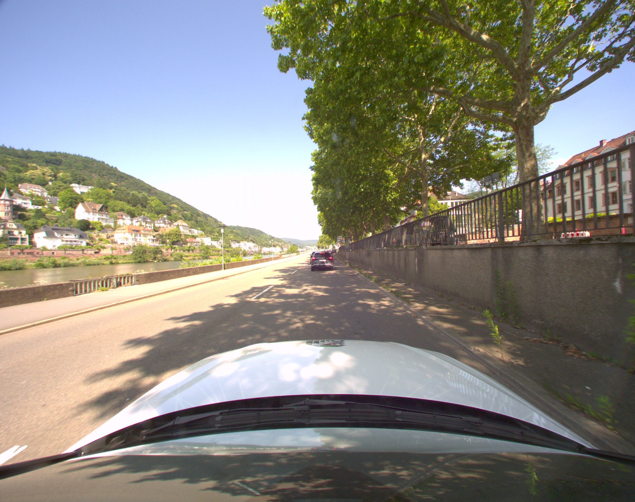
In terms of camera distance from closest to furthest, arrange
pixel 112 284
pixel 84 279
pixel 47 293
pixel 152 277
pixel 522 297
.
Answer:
1. pixel 522 297
2. pixel 47 293
3. pixel 84 279
4. pixel 112 284
5. pixel 152 277

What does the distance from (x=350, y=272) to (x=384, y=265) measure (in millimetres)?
3771

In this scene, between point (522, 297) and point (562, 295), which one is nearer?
point (562, 295)

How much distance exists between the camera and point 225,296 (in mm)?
8597

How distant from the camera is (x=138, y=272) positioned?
1432 centimetres

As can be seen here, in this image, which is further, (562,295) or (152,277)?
(152,277)

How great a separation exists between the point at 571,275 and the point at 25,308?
517 inches

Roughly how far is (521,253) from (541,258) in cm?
37

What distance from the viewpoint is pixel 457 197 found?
56514 mm

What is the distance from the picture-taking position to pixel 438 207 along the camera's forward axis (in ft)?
153

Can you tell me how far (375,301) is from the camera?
278 inches

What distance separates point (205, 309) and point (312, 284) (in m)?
5.43

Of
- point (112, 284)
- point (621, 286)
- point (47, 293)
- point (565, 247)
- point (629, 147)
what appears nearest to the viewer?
point (621, 286)

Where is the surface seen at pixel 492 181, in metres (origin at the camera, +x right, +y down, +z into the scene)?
(6.24, -2.47, 8.72)

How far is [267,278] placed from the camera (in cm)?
1463

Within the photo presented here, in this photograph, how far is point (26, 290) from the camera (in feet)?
25.9

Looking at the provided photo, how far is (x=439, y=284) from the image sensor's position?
692 centimetres

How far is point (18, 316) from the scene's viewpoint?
21.0 ft

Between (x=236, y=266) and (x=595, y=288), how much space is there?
26.5 metres

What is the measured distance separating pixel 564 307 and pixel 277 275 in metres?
14.0

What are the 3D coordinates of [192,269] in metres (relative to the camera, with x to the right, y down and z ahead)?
(-9.61, 1.50, 17.63)

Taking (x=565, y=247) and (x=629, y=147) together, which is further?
(x=565, y=247)

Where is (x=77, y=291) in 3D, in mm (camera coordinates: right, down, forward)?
(-9896, 1658, 9599)
